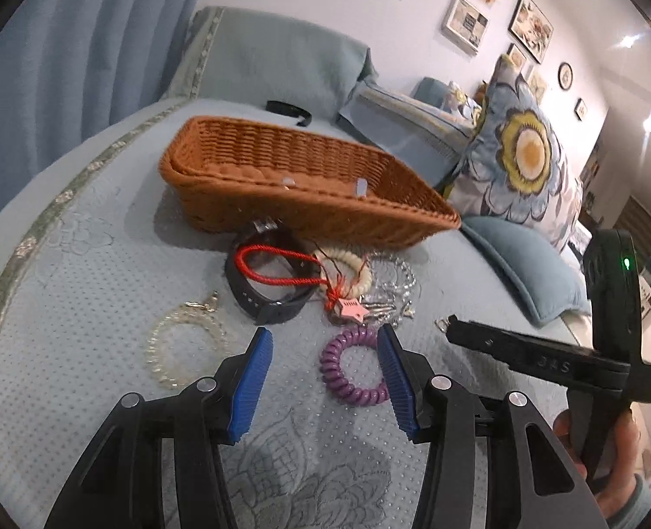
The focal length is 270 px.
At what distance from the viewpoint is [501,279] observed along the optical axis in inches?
15.76

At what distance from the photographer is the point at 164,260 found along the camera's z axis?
0.569 ft

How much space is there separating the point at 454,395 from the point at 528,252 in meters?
0.468

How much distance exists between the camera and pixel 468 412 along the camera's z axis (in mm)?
60

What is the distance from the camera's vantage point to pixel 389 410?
144 millimetres

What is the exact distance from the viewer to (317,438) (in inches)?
4.73

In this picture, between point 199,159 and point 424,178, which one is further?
point 424,178

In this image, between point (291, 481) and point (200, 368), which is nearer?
point (291, 481)

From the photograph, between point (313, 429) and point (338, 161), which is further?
point (338, 161)

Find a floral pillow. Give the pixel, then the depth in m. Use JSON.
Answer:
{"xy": [522, 161], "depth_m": 0.401}

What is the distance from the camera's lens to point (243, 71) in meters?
0.847

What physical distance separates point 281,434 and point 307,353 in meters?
0.056

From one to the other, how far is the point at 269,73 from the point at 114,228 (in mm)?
1039

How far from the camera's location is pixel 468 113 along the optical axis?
1079 mm

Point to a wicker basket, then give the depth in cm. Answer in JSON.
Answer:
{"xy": [257, 195], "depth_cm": 16.9}

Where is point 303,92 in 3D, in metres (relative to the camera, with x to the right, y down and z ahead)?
(-0.092, -0.730, 0.966)

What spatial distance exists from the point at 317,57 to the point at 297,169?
3.131 feet

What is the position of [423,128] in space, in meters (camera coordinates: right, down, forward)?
(0.267, -0.370, 0.628)

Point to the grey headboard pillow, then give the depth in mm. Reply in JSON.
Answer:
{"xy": [279, 60], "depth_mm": 868}

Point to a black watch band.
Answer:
(262, 303)

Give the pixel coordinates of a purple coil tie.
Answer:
(352,370)

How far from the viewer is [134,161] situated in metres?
0.271

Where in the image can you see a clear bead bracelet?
[174, 348]
